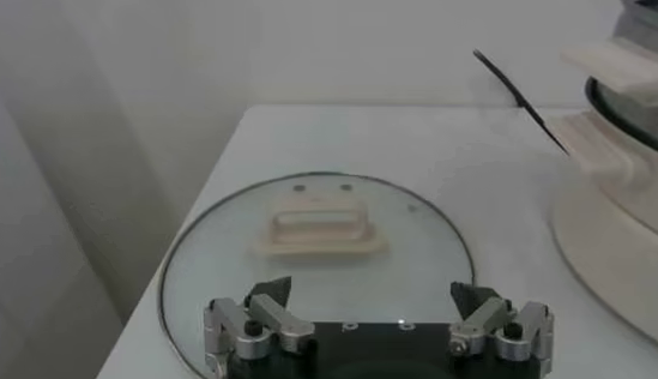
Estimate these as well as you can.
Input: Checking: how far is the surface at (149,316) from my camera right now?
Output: 0.328 m
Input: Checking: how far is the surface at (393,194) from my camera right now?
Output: 0.446 m
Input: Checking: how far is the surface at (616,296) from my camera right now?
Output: 0.303 m
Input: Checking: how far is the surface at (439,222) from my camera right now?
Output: 0.409 m
